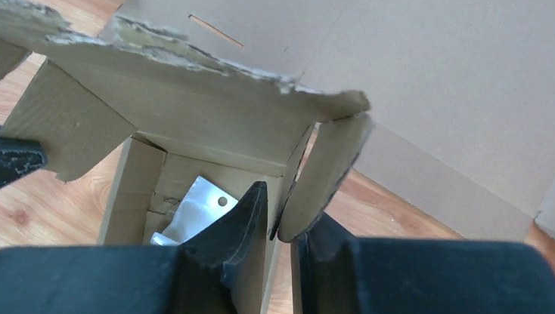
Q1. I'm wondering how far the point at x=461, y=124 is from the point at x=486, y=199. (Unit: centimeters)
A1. In the real scene, the point at x=486, y=199 and the point at x=461, y=124 are separated by 7.0 centimeters, point to point.

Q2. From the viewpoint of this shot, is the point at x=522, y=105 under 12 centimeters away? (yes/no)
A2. No

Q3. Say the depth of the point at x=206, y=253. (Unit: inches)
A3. From where the picture was taken, the point at x=206, y=253 is about 2.9 inches away.

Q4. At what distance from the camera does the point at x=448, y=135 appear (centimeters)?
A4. The depth of the point at x=448, y=135 is 29.1 centimeters.

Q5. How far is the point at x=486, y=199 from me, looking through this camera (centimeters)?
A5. Along the camera's viewing axis, the point at x=486, y=199 is 28.0 centimeters out.

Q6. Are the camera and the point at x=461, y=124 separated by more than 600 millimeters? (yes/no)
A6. No

